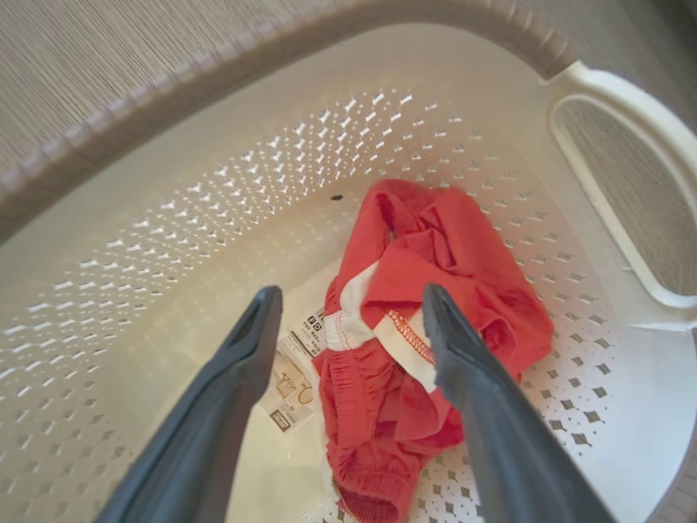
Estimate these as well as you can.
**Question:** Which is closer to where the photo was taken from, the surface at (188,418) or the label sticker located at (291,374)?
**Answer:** The surface at (188,418)

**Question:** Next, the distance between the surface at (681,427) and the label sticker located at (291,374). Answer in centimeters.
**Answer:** Roughly 20.9 centimeters

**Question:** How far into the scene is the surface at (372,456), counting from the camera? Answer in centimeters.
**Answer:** Roughly 21.5 centimeters

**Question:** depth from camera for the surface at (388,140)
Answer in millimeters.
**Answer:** Roughly 173 millimeters

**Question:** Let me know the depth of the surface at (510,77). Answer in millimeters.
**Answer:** Roughly 119 millimeters

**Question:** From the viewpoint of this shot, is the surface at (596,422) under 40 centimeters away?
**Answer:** Yes

